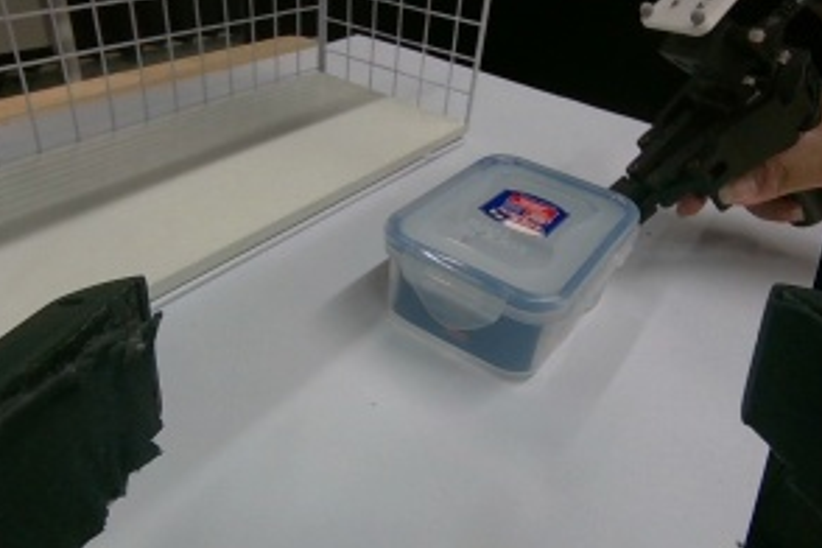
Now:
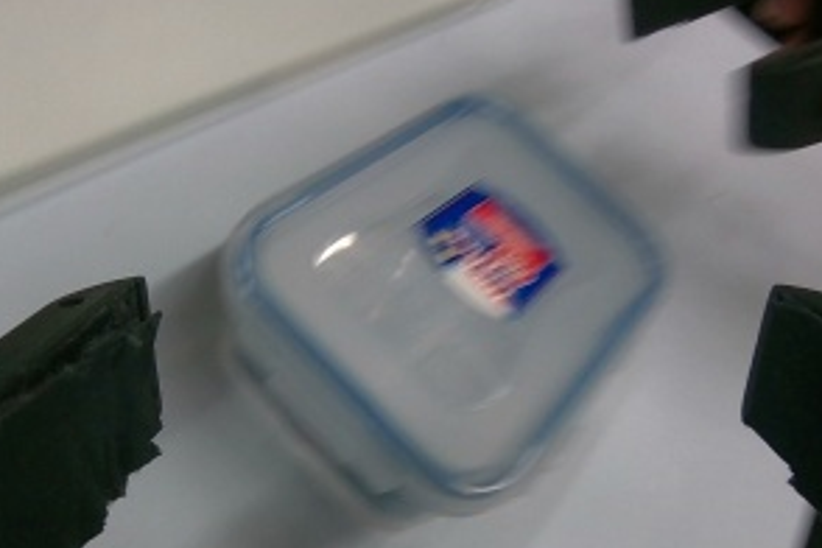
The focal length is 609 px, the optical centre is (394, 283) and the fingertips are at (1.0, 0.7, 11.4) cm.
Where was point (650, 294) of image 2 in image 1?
[624, 220]
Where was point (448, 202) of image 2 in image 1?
[495, 196]
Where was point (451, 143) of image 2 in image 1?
[489, 175]
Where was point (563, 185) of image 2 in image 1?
[556, 183]
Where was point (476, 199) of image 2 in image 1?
[510, 193]
